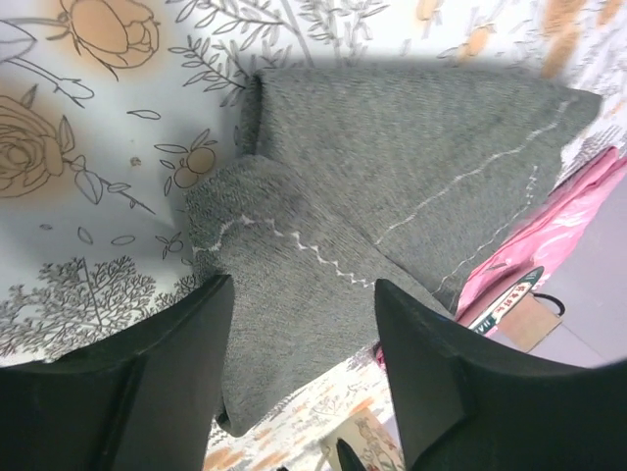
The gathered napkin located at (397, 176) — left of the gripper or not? No.
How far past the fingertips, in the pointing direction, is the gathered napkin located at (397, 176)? 5.9 cm.
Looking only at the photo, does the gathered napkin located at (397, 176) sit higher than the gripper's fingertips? Yes.
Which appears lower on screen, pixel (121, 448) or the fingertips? Pixel (121, 448).
